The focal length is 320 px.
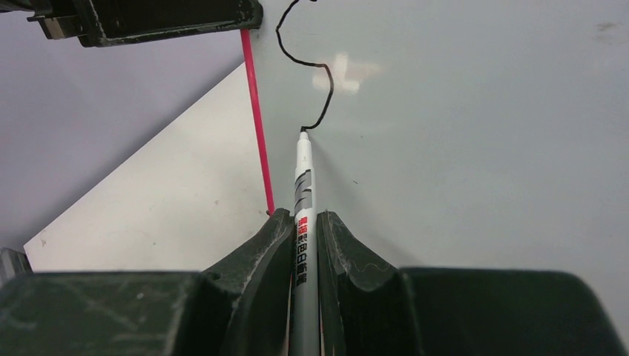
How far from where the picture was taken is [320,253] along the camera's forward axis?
0.109m

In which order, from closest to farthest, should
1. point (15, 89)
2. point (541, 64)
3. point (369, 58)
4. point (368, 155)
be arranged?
point (541, 64), point (369, 58), point (368, 155), point (15, 89)

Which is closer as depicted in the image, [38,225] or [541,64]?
[541,64]

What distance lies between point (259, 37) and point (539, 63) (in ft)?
0.428

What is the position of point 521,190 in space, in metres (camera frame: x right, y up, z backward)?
(0.095, -0.006, -0.145)

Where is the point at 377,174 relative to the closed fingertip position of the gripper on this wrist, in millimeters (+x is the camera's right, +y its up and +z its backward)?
(39, 20, -28)

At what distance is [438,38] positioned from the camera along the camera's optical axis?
0.131 metres

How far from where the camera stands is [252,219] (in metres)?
0.413

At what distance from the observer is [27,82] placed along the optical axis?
0.432 meters

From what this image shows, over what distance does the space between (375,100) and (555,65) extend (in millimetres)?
72

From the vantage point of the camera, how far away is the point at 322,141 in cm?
18.4

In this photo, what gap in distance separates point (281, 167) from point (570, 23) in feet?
0.504

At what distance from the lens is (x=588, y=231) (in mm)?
140

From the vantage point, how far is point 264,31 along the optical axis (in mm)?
170

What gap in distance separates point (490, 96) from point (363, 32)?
61 millimetres

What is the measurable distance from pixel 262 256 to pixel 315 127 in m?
0.108

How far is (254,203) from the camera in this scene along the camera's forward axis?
428mm

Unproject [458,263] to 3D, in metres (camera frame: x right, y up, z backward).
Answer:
(0.083, -0.049, -0.182)

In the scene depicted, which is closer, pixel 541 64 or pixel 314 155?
pixel 541 64

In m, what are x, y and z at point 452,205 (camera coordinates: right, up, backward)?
(0.073, -0.014, -0.166)

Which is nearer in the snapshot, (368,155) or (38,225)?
(368,155)

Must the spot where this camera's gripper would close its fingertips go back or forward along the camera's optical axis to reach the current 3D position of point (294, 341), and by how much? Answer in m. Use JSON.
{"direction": "back", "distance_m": 0.059}

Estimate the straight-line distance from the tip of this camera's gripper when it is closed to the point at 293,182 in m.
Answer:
0.062

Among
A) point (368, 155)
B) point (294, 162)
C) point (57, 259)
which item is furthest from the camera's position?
point (57, 259)

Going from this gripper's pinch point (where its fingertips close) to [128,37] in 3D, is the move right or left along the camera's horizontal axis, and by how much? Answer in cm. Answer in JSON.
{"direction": "left", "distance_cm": 9.1}

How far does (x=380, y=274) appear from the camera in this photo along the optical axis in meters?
0.074

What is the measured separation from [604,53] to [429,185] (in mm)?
84
